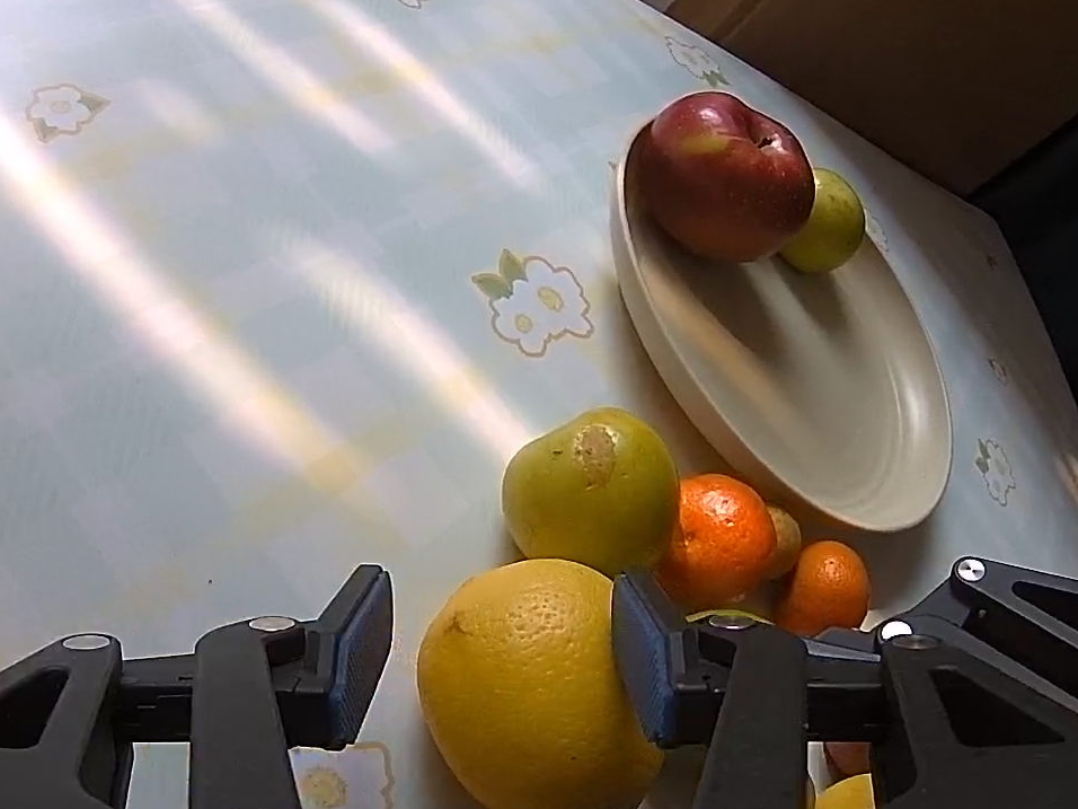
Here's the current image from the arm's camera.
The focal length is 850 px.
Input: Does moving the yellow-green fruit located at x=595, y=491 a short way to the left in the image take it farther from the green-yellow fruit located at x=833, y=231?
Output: Yes
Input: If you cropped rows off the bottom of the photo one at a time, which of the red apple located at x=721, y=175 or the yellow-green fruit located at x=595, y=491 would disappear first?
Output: The yellow-green fruit
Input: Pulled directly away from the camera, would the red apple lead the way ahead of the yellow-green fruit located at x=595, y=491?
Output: Yes
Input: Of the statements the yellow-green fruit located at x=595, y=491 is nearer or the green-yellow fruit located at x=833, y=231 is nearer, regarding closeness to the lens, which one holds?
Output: The yellow-green fruit is nearer
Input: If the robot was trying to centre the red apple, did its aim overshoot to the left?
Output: Yes
